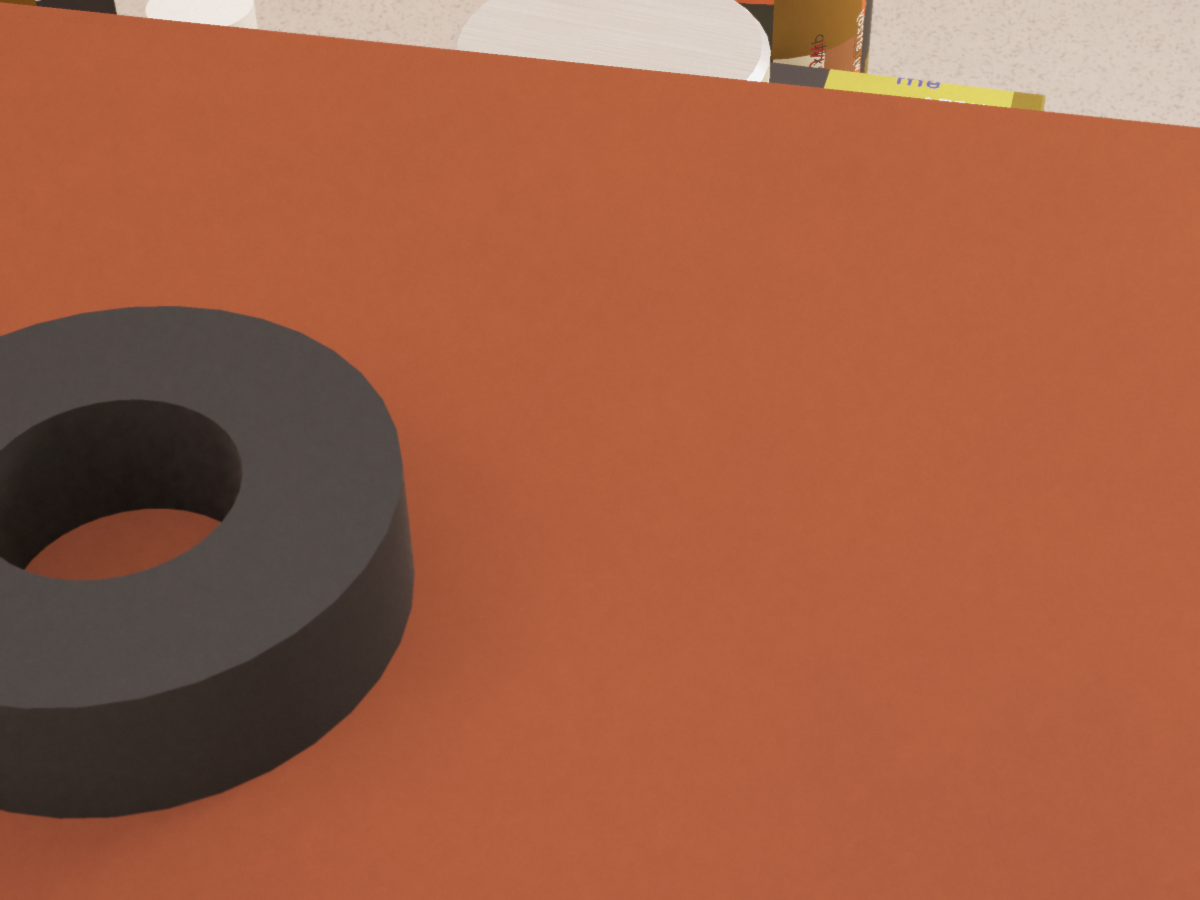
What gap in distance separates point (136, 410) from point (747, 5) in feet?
1.246

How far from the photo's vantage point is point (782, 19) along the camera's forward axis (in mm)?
603

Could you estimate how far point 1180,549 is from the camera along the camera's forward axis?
0.259m

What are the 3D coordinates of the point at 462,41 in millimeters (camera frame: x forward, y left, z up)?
(483, 33, 97)

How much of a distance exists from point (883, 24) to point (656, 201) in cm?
177.1

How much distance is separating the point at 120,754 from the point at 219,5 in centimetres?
38.3

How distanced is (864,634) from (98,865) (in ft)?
0.310

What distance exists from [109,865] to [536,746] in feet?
0.164

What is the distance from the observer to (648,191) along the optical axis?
1.054 feet

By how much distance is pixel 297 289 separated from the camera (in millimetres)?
304

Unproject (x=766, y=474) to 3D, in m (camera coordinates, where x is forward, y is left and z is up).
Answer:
(0.271, -0.022, -0.003)

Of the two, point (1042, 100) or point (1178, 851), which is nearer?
point (1178, 851)

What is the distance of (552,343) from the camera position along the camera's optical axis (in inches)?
11.54

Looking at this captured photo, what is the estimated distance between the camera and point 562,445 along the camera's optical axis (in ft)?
0.907

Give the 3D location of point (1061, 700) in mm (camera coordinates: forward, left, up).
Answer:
(241, -55, -30)

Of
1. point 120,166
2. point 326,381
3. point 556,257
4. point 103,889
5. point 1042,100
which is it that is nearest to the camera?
point 103,889

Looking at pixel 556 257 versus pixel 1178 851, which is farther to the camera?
pixel 556 257

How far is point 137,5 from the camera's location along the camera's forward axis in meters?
2.081

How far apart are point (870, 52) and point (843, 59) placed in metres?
1.403

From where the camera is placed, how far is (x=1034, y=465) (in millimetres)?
272

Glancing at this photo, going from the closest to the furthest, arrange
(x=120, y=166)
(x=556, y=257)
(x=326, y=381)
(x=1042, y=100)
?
1. (x=326, y=381)
2. (x=556, y=257)
3. (x=120, y=166)
4. (x=1042, y=100)

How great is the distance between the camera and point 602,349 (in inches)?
11.49

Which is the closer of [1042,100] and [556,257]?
[556,257]
